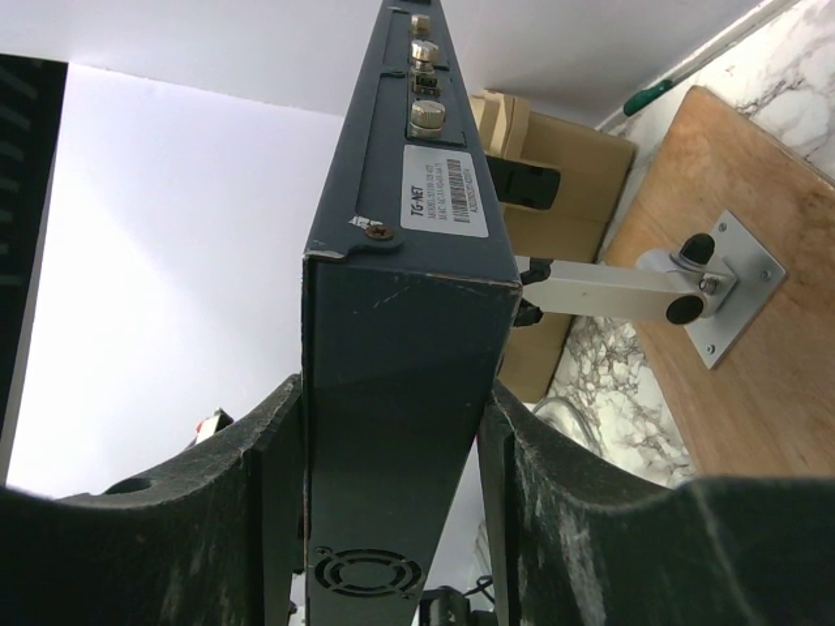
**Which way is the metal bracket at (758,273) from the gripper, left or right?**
right

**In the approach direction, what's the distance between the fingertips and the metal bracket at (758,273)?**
7.6in

